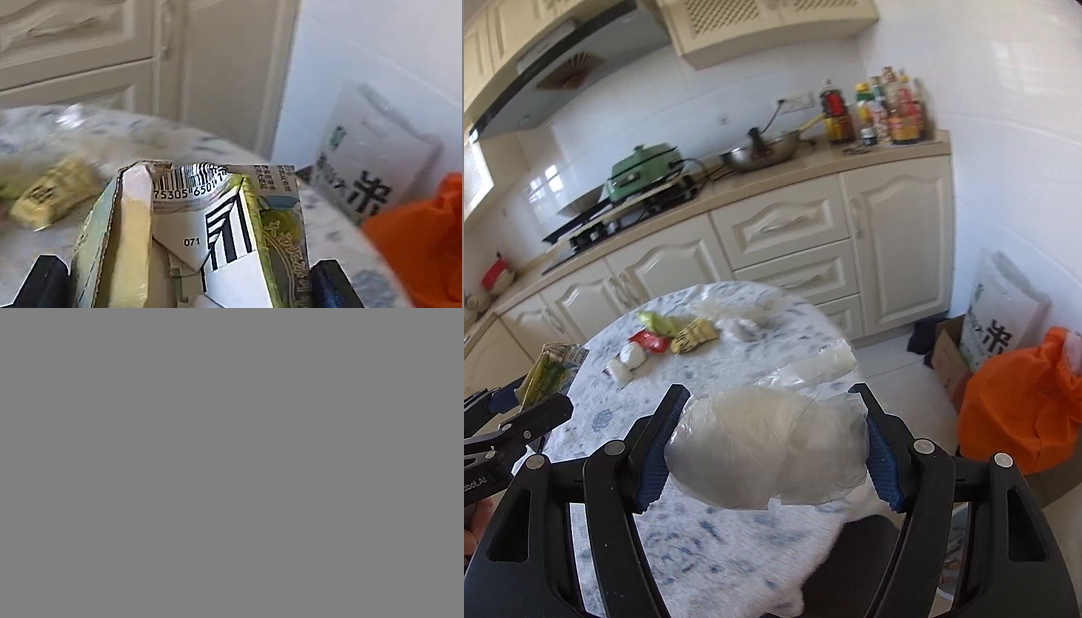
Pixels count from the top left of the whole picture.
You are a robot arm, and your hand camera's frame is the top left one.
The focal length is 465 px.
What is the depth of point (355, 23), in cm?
97.6
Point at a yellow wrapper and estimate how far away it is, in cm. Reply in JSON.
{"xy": [56, 199], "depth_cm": 33.5}
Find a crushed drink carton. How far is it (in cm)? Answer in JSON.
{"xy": [193, 299], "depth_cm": 9.5}
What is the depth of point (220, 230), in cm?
10.4
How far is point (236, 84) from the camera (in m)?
1.159
